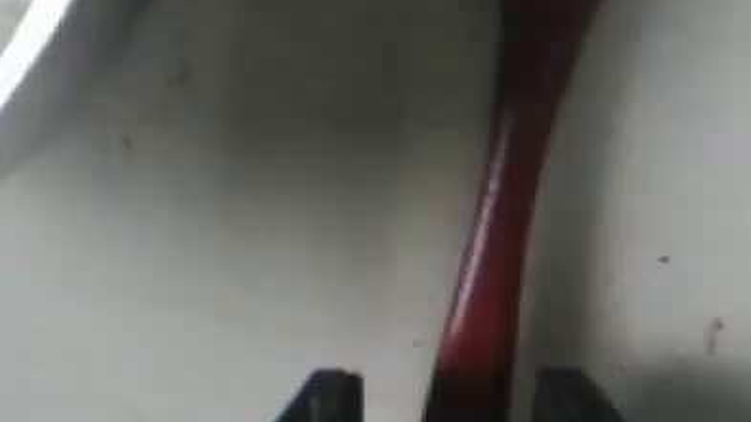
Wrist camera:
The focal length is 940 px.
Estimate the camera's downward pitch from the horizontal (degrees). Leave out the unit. 72
